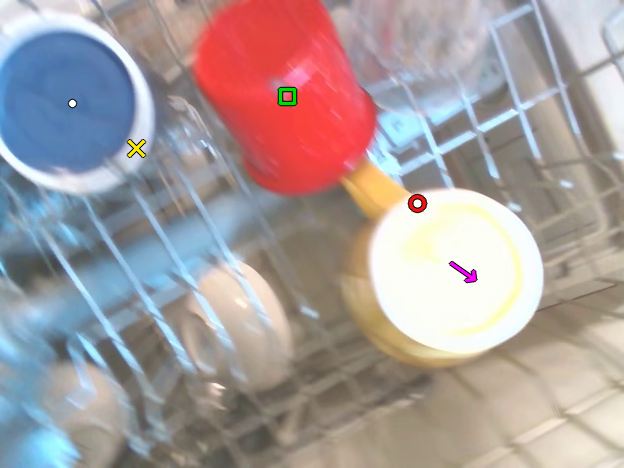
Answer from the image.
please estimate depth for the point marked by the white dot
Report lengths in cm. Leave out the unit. 31.3
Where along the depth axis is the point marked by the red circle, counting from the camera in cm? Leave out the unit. 29.9
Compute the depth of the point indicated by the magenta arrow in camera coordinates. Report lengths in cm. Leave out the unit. 30.1
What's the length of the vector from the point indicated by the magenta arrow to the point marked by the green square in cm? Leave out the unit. 13.5
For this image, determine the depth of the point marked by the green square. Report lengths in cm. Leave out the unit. 30.2
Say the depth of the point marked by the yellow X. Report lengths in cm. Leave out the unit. 31.4
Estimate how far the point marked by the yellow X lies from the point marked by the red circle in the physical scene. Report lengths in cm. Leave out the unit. 15.2
